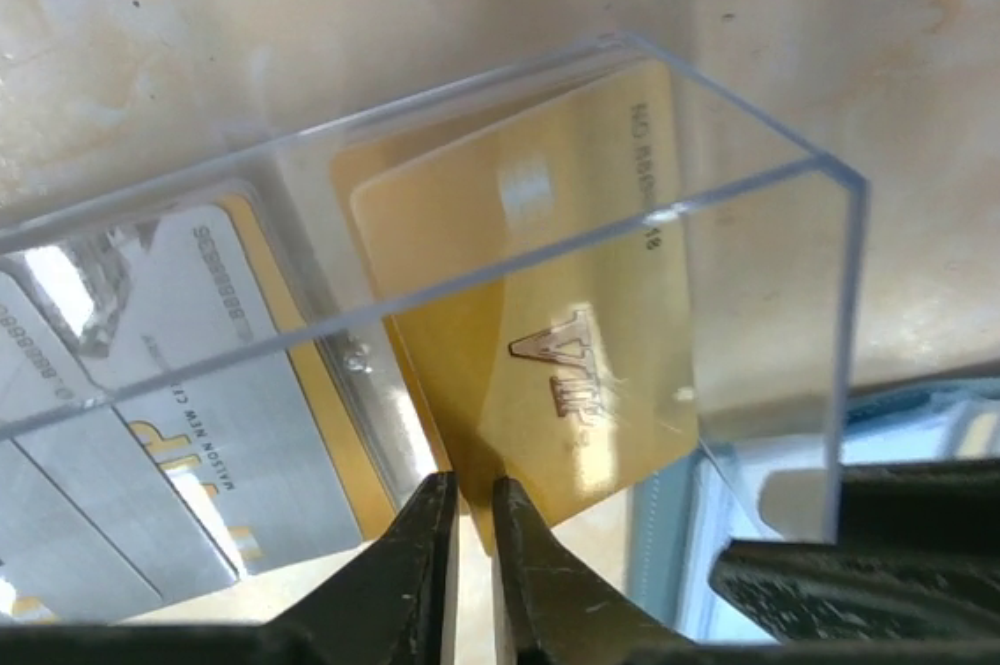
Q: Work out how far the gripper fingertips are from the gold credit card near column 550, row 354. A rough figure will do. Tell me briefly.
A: Around 0.03m to the gold credit card near column 550, row 354.
